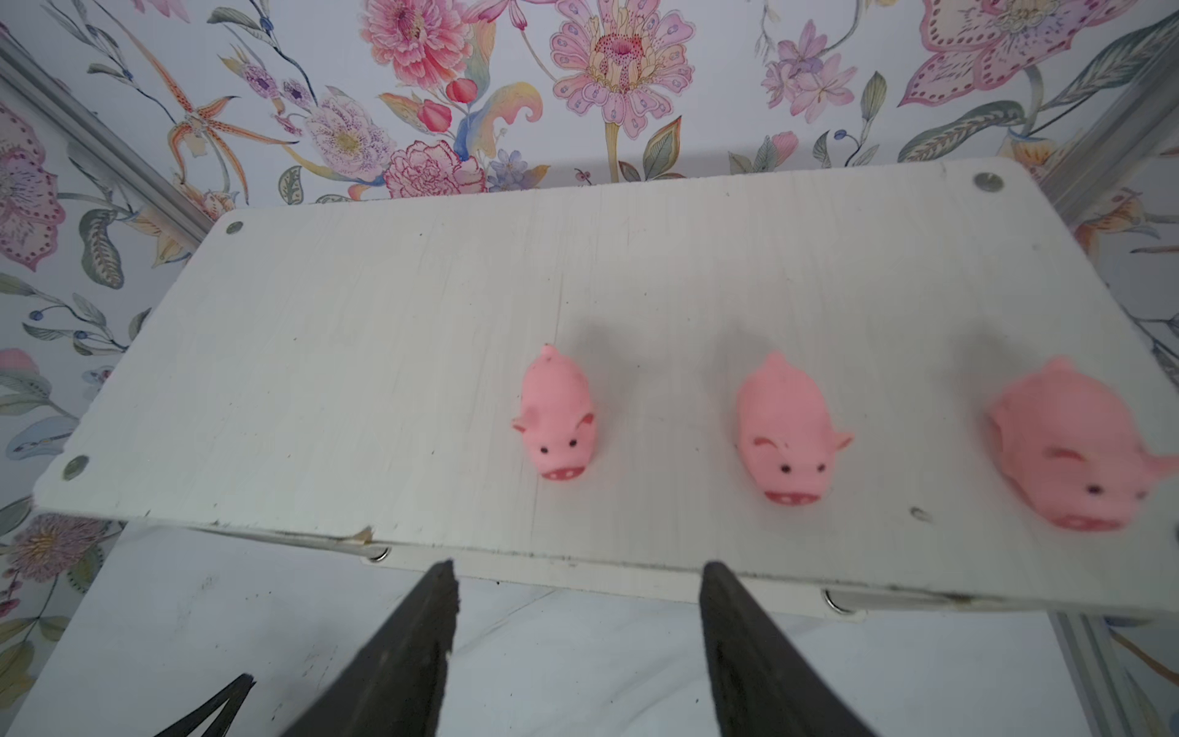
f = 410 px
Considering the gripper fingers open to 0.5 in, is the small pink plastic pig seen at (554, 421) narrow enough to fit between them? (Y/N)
N
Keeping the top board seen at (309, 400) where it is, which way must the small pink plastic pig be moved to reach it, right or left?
Left
